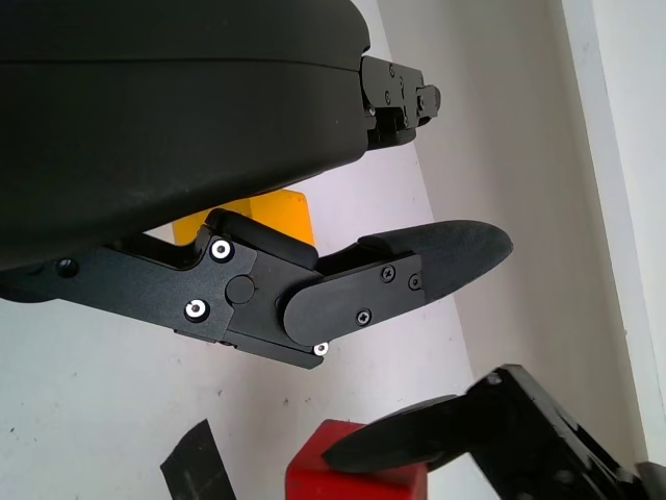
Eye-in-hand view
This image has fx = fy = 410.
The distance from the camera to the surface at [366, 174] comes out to forty-five centimetres.
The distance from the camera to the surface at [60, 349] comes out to fourteen centimetres.
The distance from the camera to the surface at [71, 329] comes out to fourteen centimetres.
